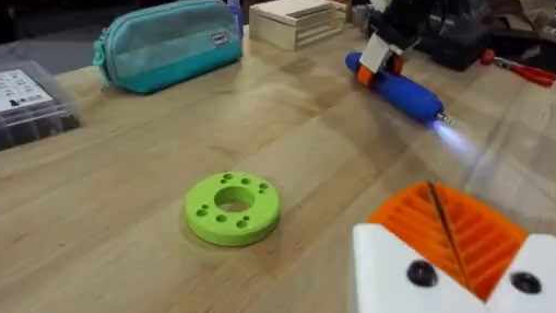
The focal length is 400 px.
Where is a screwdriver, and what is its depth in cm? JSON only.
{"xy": [534, 74], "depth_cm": 82.7}
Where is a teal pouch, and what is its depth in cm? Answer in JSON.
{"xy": [169, 42], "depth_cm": 57.0}
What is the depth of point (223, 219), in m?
0.364
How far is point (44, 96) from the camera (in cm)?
44.4
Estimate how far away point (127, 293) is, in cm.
31.1
